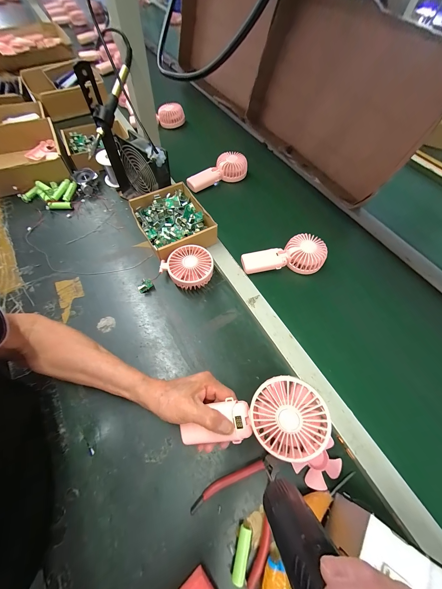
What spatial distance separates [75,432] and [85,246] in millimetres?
356

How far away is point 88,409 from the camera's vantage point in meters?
0.329

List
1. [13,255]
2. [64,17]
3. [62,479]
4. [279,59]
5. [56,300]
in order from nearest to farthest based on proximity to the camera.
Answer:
[62,479], [56,300], [13,255], [279,59], [64,17]

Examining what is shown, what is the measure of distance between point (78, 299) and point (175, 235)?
8.82 inches

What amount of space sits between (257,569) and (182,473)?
133mm

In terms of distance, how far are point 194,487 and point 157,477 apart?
2.11 inches

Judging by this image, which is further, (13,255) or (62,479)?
(13,255)

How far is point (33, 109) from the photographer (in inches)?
24.64

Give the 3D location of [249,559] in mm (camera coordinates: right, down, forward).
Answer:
(34, 325, 263)

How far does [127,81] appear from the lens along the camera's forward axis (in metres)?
0.408

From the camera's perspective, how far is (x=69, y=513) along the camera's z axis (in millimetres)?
273

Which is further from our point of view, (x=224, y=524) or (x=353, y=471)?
(x=353, y=471)

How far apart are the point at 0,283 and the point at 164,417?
0.415m

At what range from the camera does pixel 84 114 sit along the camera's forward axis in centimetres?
66.7

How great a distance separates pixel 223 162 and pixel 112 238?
1.184ft

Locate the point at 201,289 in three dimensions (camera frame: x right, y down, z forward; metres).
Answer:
(-0.040, -0.009, 0.434)

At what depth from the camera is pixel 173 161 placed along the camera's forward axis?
33.43 inches

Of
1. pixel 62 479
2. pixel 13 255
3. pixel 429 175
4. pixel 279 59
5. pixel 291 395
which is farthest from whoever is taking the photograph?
pixel 279 59

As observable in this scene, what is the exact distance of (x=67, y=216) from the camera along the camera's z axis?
50.1 centimetres

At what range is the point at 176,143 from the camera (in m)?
0.772

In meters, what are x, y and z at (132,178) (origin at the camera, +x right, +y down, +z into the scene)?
(-0.217, -0.283, 0.524)

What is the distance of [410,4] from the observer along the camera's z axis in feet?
1.887
